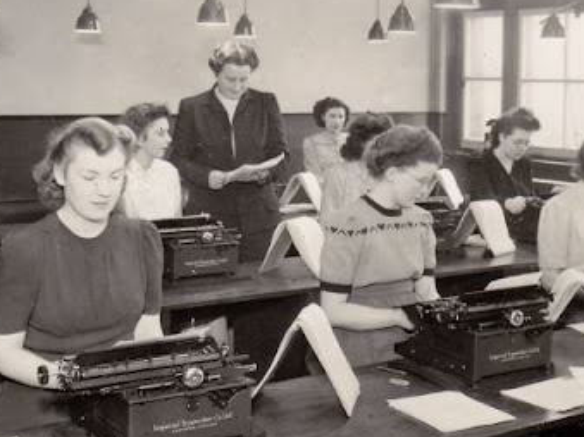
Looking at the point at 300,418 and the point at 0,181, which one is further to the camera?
the point at 0,181

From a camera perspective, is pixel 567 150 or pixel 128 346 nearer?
pixel 128 346

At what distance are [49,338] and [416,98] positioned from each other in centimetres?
848

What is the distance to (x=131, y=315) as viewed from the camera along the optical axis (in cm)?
329

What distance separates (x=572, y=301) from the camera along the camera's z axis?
4.51 m

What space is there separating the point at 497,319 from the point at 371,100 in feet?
25.7

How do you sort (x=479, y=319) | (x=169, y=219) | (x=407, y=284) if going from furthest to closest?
1. (x=169, y=219)
2. (x=407, y=284)
3. (x=479, y=319)

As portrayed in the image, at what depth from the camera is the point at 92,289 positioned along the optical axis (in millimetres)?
3200

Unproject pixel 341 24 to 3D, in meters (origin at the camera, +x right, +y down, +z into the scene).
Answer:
(0.46, -1.76, 10.84)

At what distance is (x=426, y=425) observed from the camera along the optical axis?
2.96 metres

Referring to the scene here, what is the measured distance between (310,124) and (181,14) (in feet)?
5.08

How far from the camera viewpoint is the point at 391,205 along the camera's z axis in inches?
157

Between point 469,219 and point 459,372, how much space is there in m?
2.57

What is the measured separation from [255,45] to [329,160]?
79.5 inches

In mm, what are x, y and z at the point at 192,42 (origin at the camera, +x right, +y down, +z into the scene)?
(-845, -1492, 10084)

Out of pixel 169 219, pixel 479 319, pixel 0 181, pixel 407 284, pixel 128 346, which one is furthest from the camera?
pixel 0 181

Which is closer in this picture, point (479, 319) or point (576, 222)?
point (479, 319)

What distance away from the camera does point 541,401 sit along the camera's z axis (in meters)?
3.16

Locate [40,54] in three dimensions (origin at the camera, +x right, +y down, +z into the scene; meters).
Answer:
(-1.98, -1.29, 9.38)

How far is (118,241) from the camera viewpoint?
3.26 metres

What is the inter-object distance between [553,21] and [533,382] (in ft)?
20.3

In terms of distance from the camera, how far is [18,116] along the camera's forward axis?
9312 millimetres

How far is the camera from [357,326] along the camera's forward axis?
3.84 meters
